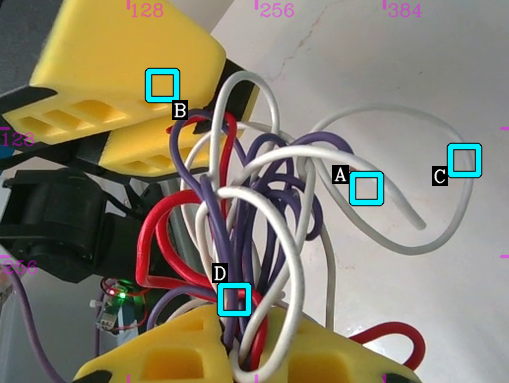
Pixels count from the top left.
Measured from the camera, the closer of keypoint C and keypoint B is keypoint B.
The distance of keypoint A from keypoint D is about 19.7 centimetres.
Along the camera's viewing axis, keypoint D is 7.6 centimetres out.
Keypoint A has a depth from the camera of 25.7 centimetres.
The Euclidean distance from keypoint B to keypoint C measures 18.4 centimetres.
